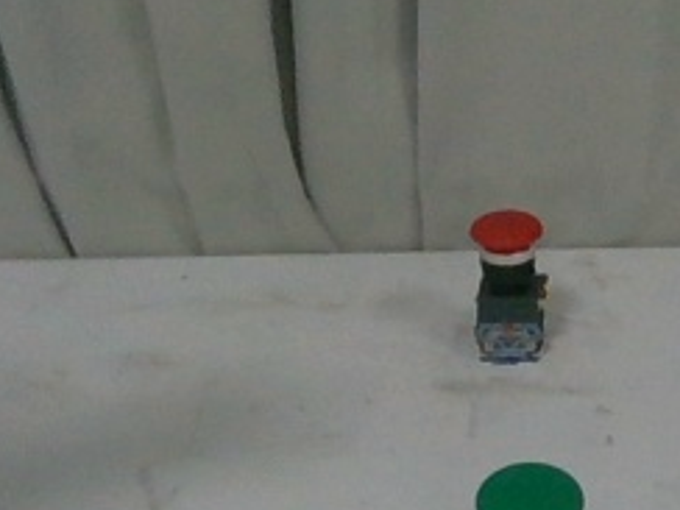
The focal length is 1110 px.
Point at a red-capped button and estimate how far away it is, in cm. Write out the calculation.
Pixel: (503, 232)
Endpoints: (472, 232), (542, 232)
Span in pixels = 542 − 472 = 70 px
Real span ≈ 3.6 cm
Depth = focal length × real span ÷ span in pixels = 1110 × 3.6 ÷ 70 = 57.1 cm
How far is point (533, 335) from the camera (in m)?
0.588
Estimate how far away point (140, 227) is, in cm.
69.5
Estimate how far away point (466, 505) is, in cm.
50.0
